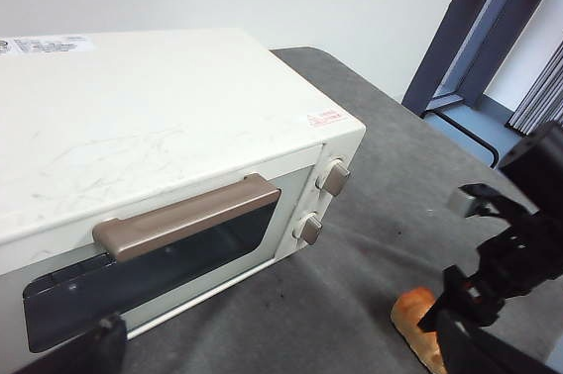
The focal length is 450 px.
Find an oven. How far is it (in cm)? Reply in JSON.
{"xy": [138, 119], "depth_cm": 33.4}
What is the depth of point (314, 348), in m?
0.483
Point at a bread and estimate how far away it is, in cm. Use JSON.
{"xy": [414, 322], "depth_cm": 51.1}
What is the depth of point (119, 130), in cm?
31.9
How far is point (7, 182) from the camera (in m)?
0.255
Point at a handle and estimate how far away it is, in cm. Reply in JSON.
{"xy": [187, 217], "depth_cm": 29.3}
